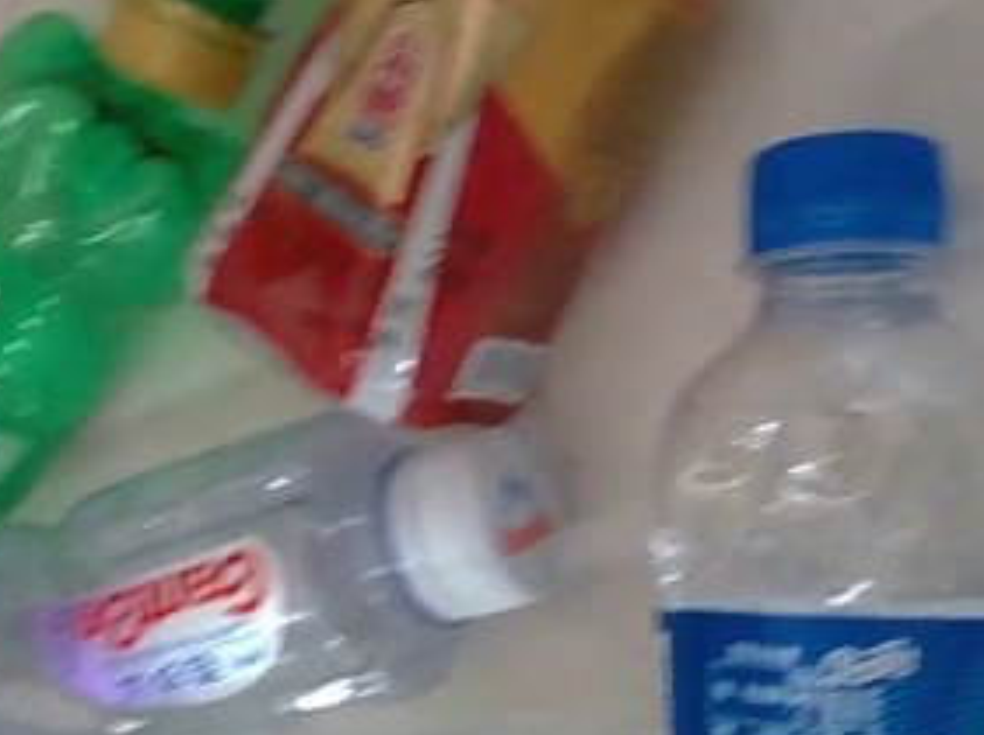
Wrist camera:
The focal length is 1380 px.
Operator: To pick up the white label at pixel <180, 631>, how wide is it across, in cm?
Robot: 2.6 cm
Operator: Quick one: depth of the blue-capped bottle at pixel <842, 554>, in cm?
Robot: 18.7 cm
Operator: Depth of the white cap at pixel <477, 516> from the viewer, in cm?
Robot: 23.0 cm
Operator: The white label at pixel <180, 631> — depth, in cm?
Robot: 24.6 cm
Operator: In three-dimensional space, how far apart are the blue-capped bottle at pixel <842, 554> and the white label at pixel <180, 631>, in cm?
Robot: 11.6 cm
